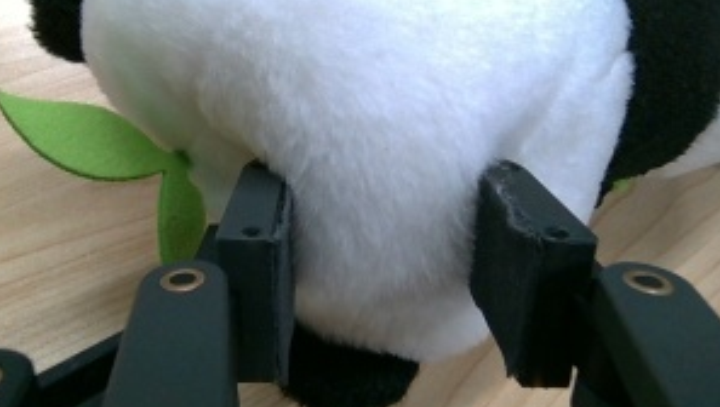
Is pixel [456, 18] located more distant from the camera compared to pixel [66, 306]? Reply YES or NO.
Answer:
NO
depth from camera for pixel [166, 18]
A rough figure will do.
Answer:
3 inches
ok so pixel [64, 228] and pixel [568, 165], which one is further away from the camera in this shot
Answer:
Pixel [64, 228]
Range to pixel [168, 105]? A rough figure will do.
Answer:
4 inches
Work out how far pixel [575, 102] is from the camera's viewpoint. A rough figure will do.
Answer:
4 inches
